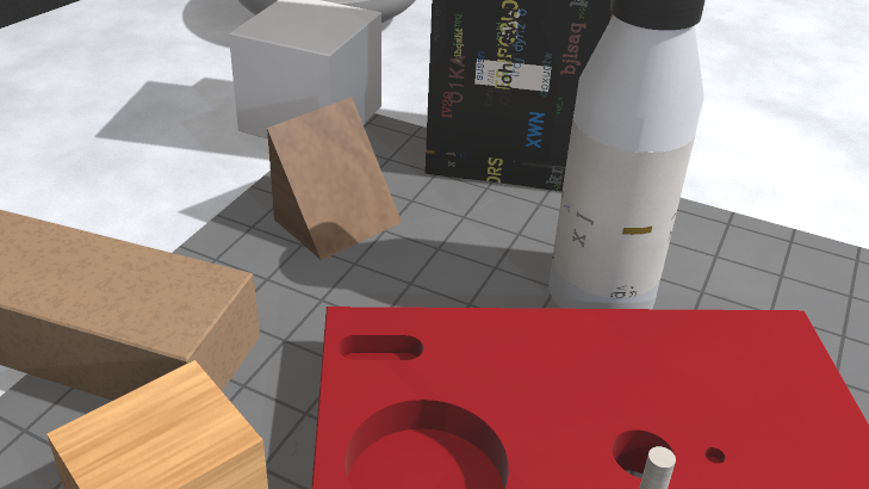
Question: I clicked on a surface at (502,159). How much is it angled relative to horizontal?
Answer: Approximately 90 degrees.

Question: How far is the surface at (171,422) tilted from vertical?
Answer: Approximately 90 degrees.

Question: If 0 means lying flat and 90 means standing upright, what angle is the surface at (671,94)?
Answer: Approximately 72 degrees.

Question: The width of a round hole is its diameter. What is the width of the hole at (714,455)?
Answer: Approximately 0.006 metres.

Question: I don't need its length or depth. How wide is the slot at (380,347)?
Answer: Approximately 0.012 metres.

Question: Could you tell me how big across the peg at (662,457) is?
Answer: Approximately 0.006 metres.

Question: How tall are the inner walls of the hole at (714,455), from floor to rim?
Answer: Approximately 0.004 metres.

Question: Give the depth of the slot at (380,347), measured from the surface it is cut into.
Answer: Approximately 0.009 metres.

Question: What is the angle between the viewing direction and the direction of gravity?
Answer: Approximately 52 degrees.

